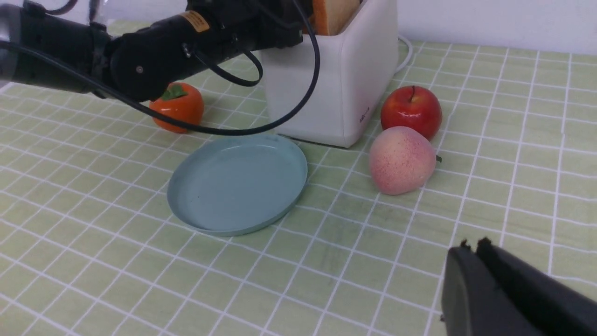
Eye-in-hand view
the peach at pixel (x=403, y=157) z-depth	0.484 meters.
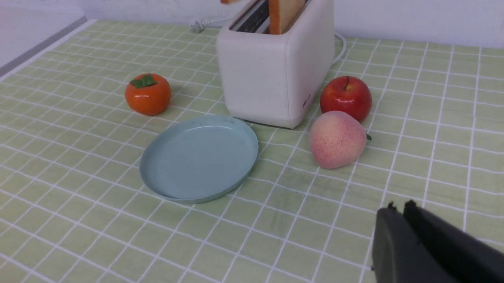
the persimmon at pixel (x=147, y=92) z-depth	0.648 meters.
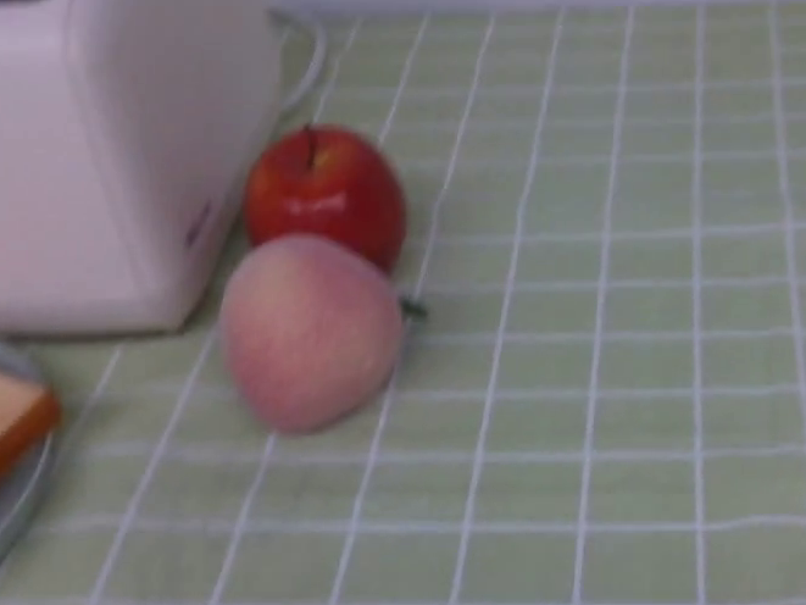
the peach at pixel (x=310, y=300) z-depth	0.466 meters.
